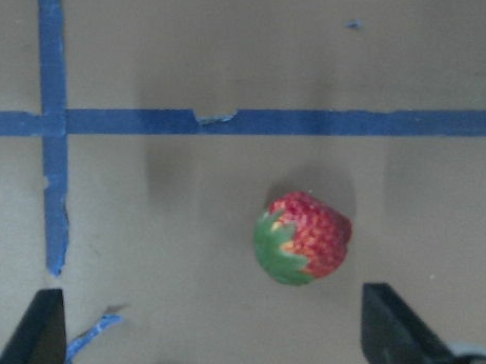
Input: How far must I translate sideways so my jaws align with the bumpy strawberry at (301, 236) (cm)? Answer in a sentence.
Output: The lateral offset of the bumpy strawberry at (301, 236) from the gripper fingertips is 3.1 centimetres right.
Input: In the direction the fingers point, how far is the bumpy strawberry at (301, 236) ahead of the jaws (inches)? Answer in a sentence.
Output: Depth-wise, along the approach, the bumpy strawberry at (301, 236) lies in front of the fingers by 0.3 inches.
